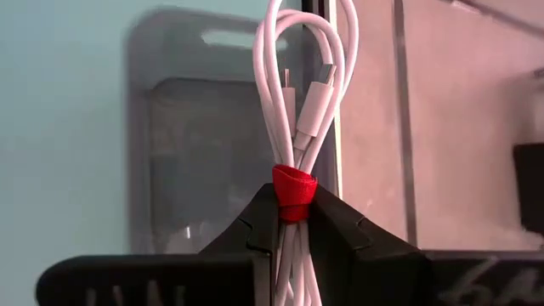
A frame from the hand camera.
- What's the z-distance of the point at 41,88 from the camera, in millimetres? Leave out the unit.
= 180
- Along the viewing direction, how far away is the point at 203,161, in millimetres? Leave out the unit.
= 220
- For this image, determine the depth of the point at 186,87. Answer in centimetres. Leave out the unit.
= 21.6
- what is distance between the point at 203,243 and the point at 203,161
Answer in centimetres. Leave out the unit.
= 6.5
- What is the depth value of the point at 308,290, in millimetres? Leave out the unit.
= 97
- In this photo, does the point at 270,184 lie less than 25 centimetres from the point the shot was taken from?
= Yes
